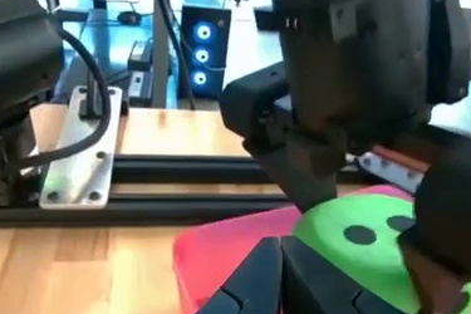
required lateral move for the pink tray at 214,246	Left.
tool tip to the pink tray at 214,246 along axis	5 in.
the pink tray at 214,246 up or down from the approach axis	Down.
